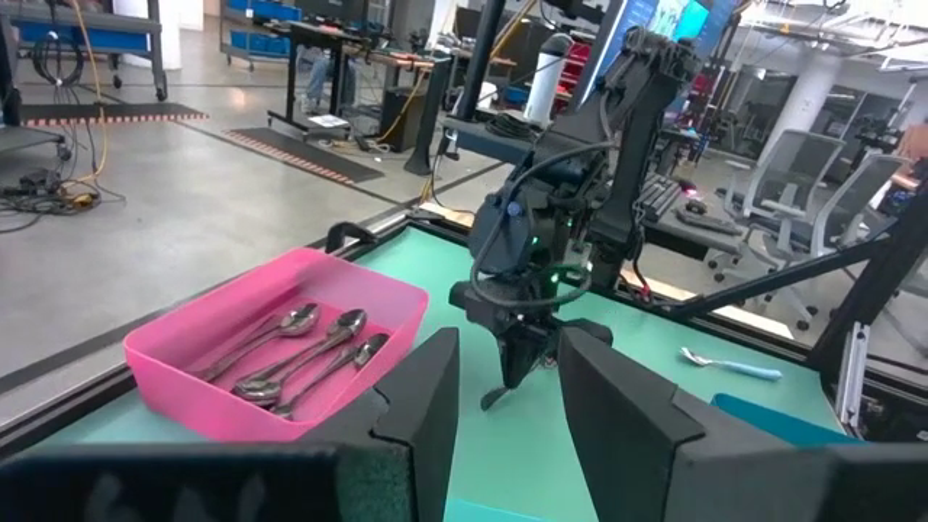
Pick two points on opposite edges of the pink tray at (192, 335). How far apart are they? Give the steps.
Actual span: about 28.2 cm
Edges: (158, 413), (409, 285)
Span in the image = sqrt((409 - 158)^2 + (413 - 285)^2) = 282 px
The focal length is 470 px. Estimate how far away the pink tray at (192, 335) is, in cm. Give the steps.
Distance from the camera = focal length * actual span / span in the image = 470 * 28.2 / 282 = 47.0 cm
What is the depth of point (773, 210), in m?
3.56
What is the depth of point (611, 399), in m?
0.08
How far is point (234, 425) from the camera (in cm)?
38.0
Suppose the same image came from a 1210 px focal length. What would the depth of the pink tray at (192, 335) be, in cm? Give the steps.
Distance from the camera = focal length * actual span / span in the image = 1210 * 28.2 / 282 = 121.0 cm
